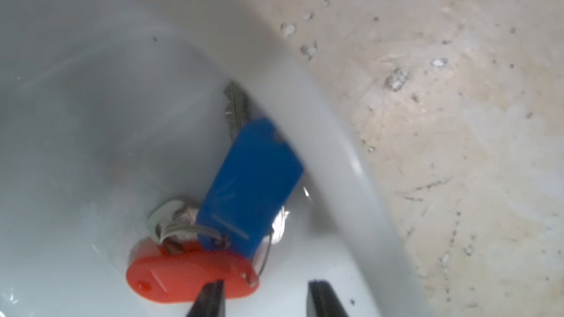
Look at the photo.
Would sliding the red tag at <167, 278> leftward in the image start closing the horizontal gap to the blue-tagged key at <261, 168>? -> No
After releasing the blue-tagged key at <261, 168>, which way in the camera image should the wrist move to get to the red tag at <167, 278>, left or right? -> Left
